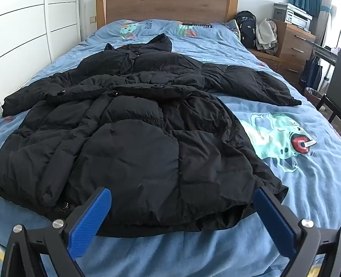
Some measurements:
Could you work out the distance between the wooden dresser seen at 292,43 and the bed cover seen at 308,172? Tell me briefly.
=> Close to 1697mm.
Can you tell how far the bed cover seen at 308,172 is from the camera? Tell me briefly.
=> Close to 272mm.
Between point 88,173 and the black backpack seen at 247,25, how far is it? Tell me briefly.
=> Just about 1841mm.
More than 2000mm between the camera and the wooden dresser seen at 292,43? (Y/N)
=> N.
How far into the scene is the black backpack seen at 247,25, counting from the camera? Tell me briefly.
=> Roughly 1304mm from the viewpoint.
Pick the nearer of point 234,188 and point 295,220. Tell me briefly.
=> Point 295,220.
